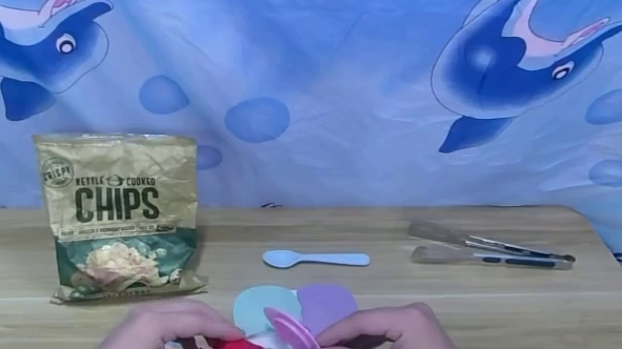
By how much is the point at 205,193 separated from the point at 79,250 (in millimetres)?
217

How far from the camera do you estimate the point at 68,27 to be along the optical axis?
0.550m

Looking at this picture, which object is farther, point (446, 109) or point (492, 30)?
point (446, 109)

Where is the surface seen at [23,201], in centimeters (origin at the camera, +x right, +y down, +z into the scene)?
(-48.5, 5.2, 80.1)

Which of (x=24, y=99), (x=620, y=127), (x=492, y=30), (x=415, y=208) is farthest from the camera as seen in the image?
(x=415, y=208)

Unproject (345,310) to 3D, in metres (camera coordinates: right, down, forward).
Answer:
(0.034, 0.153, 0.527)

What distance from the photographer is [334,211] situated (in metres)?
0.831

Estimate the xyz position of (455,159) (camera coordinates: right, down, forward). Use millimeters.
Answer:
(209, -26, 734)

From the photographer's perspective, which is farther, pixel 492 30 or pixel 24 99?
pixel 24 99

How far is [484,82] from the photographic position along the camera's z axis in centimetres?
61.3

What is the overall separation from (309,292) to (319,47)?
30.5cm

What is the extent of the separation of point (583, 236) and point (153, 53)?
713mm

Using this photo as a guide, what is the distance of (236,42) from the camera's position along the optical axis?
560 millimetres

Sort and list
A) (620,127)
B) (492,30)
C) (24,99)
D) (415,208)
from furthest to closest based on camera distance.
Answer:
(415,208), (620,127), (24,99), (492,30)

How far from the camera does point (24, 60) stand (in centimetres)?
57.2

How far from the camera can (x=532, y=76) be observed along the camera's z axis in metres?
0.615

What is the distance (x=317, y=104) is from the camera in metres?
0.638

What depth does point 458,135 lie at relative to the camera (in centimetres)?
69.2

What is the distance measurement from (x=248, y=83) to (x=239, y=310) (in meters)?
0.297

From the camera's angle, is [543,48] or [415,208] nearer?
[543,48]

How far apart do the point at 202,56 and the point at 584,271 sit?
0.634 metres

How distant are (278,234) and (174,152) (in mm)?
246

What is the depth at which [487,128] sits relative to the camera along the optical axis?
685 millimetres
